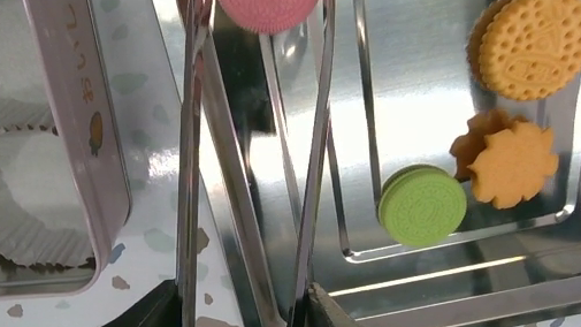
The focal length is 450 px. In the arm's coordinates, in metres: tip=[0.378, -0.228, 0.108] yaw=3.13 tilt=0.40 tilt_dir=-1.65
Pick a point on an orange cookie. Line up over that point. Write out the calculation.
Orange cookie: at (513, 169)
Where the gripper would land: (242, 184)
Error right in the picture ≈ 0.134 m
Error up in the picture ≈ 0.013 m
Picture right, in the arm's axes = (cos(yaw), sin(yaw)) = (cos(3.13), sin(3.13)) = (-1.000, 0.012)
Picture up, in the arm's axes = (-sin(yaw), cos(yaw)) = (-0.012, -1.000)
Move = error right * picture right + error up * picture up = 0.134 * (-1.000, 0.012) + 0.013 * (-0.012, -1.000) = (-0.134, -0.011) m
Target = tip + move = (0.378, -0.228) + (-0.134, -0.011) = (0.244, -0.239) m
Distance to move = sqrt((-0.134)^2 + (-0.011)^2) = 0.134 m
Already lined up (within 0.02 m)? 0.134 >= 0.02, so no
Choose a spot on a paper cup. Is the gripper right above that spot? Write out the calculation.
Paper cup: at (12, 190)
Where the gripper would land: (242, 184)
Error right in the picture ≈ -0.115 m
Error up in the picture ≈ -0.001 m
Picture right, in the arm's axes = (cos(yaw), sin(yaw)) = (cos(3.13), sin(3.13)) = (-1.000, 0.012)
Picture up, in the arm's axes = (-sin(yaw), cos(yaw)) = (-0.012, -1.000)
Move = error right * picture right + error up * picture up = -0.115 * (-1.000, 0.012) + (-0.001) * (-0.012, -1.000) = (0.115, 0.000) m
Target = tip + move = (0.378, -0.228) + (0.115, 0.000) = (0.493, -0.228) m
Distance to move = sqrt(0.115^2 + 0.000^2) = 0.115 m
Lined up (within 0.02 m)? 0.115 >= 0.02, so no
